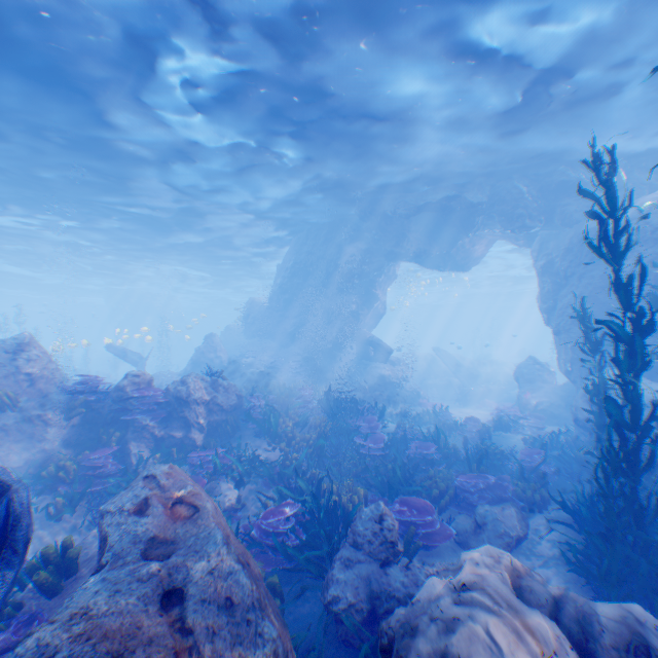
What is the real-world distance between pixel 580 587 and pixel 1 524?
9.31 m

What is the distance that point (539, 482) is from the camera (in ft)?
32.6

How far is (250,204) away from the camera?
19672 mm

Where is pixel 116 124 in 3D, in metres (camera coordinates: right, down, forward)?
(-8.11, -7.80, 12.57)

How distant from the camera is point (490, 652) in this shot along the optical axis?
2607 millimetres

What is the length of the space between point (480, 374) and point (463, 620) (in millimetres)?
31704

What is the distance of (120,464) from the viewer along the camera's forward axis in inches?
360

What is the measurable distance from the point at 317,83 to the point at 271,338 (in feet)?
64.1

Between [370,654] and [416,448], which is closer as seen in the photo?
[370,654]

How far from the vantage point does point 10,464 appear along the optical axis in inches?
334

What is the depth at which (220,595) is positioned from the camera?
12.5 ft

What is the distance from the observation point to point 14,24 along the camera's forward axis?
339 inches

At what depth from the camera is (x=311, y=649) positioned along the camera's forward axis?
4.85 meters

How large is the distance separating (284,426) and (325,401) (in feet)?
8.80

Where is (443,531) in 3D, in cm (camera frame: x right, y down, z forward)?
(267, 471, 767)

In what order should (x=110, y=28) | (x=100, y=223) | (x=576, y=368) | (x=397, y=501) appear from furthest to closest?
(x=100, y=223), (x=576, y=368), (x=110, y=28), (x=397, y=501)

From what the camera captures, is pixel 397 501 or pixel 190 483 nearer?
pixel 190 483

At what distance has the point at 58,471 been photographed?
8289mm

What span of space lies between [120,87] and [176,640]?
1431 centimetres

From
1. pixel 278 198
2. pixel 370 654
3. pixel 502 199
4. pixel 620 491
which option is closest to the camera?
pixel 370 654

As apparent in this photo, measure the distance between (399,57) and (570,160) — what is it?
10.6 metres

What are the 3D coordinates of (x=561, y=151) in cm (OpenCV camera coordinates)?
(1021, -777, 1442)
